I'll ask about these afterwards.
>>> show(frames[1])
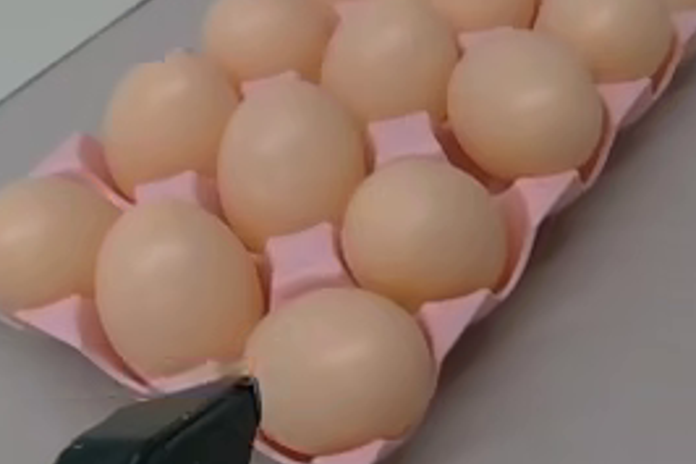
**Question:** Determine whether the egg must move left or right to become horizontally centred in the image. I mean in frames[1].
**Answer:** right

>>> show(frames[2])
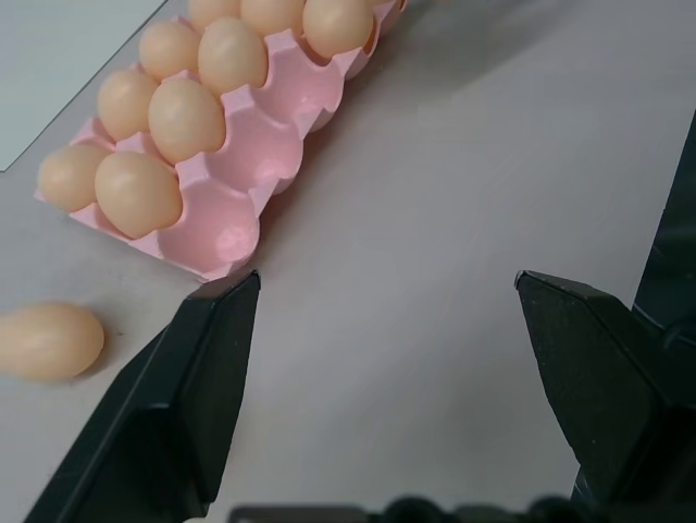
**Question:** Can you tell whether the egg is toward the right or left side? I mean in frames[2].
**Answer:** left

